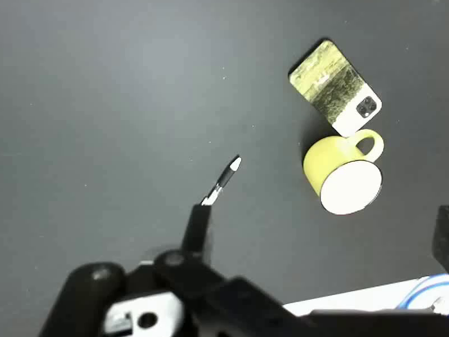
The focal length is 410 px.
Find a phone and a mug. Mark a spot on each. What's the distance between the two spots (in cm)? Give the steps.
Phone: pixel (325, 78), depth ≈ 57.2 cm
Mug: pixel (343, 173), depth ≈ 57.0 cm
Difference in the image plane ≈ 13.3 cm
Depth difference = 57.2 - 57.0 = 0.2 cm
Total distance = √(difference in the image plane² + depth difference²) = √(13.3² + 0.2²) = 13.3 cm
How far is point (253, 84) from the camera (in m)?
0.558
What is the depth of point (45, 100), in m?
0.501
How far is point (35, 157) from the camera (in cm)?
53.7
